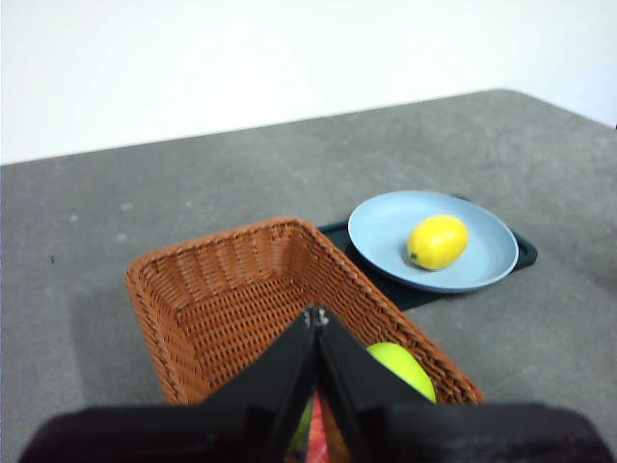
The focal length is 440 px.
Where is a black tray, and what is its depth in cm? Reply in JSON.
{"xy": [408, 298], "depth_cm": 47.9}
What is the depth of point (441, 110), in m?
0.973
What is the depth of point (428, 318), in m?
0.460
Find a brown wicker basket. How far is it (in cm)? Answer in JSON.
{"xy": [215, 296], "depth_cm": 45.6}
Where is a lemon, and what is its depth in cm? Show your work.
Location: (436, 243)
Edges: (415, 263), (459, 219)
Apparent size = sqrt((459 - 415)^2 + (263 - 219)^2) = 62 px
Real size ≈ 7.4 cm
Depth = focal length * real size / apparent size = 440 * 7.4 / 62 = 52.5 cm
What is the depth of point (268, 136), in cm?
81.2
